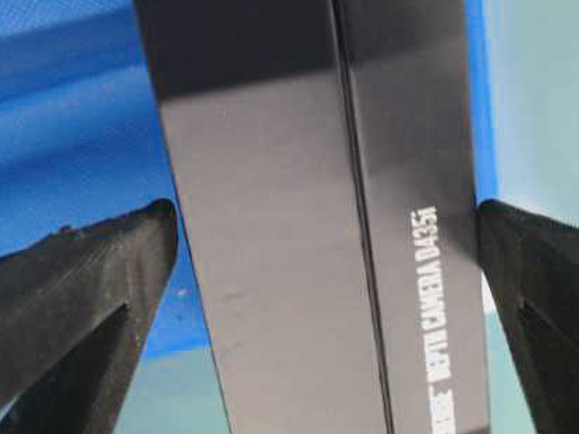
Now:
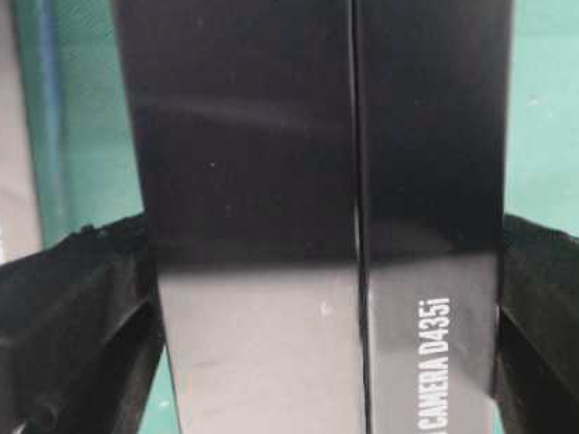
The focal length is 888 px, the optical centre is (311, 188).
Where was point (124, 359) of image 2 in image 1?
on the gripper
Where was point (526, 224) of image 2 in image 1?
on the gripper
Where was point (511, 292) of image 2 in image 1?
on the gripper
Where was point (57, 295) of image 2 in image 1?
on the gripper
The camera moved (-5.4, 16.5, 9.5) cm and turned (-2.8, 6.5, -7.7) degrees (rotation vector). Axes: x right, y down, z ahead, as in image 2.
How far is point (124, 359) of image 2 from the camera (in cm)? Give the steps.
Same point in image 1: it moves with the camera, so can't triangulate
Depth: about 13.9 cm
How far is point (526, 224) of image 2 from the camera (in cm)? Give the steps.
Same point in image 1: it moves with the camera, so can't triangulate
Depth: about 14.2 cm
